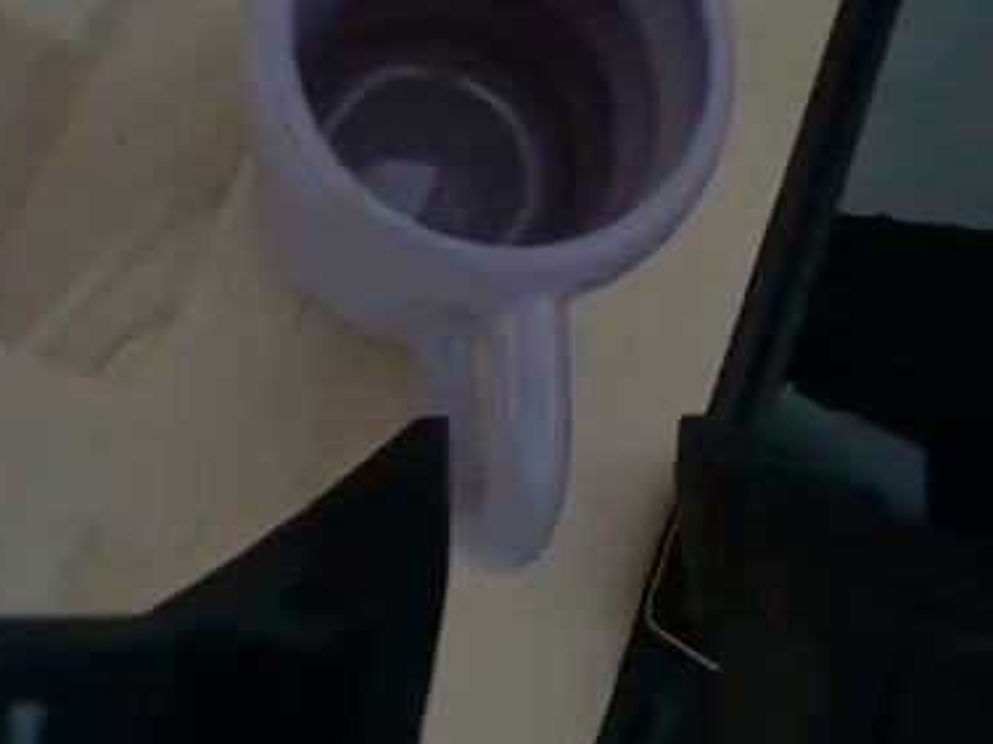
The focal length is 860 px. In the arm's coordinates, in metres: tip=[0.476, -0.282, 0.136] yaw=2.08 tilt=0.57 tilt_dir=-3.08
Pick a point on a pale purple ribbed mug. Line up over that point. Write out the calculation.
Pale purple ribbed mug: at (495, 30)
Going straight down, the gripper lands at: (492, 458)
Offset right in the image ≈ 0.008 m
Offset up in the image ≈ 0.094 m
Image right, in the arm's axes = (cos(yaw), sin(yaw)) = (cos(2.08), sin(2.08)) = (-0.487, 0.873)
Image up, in the arm's axes = (-sin(yaw), cos(yaw)) = (-0.873, -0.487)
Move = offset right × image right + offset up × image up = 0.008 × (-0.487, 0.873) + 0.094 × (-0.873, -0.487) = (-0.086, -0.039) m
Target = tip + move = (0.476, -0.282) + (-0.086, -0.039) = (0.390, -0.321) m
Distance to move = √((-0.086)² + (-0.039)²) = 0.094 m
Lined up before moving (within 0.02 m)? 0.094 ≥ 0.02, so no
